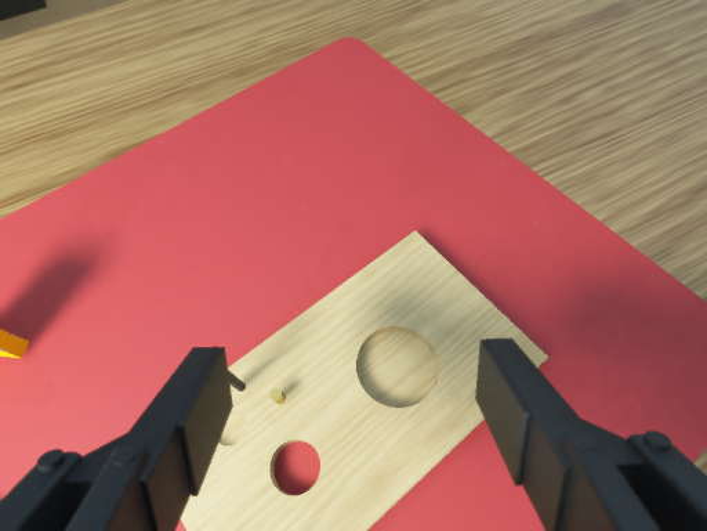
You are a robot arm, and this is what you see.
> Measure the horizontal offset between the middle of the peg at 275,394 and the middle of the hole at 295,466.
approx. 1.2 in
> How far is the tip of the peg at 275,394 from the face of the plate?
approx. 0.4 in
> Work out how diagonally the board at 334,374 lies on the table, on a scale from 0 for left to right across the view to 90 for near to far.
approx. 39°
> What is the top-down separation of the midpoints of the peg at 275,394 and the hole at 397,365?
approx. 2.3 in
